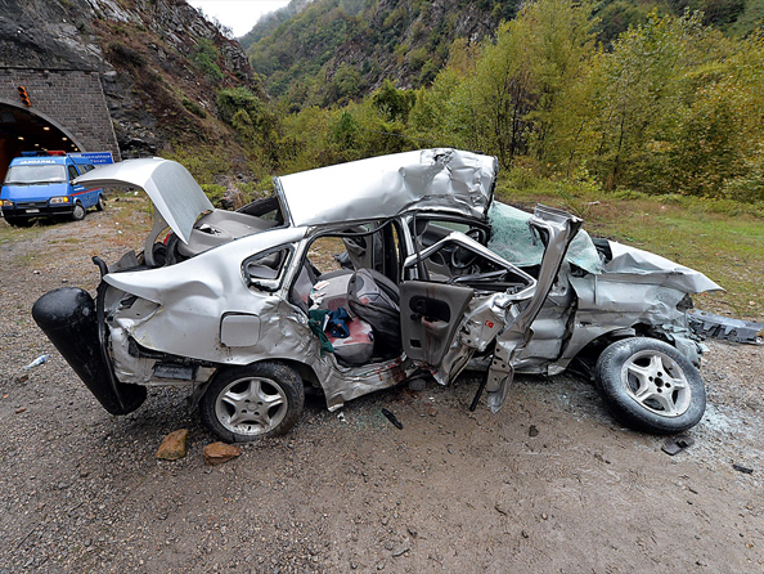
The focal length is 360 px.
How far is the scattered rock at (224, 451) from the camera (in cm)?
244.7
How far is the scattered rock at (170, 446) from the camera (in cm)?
250.2
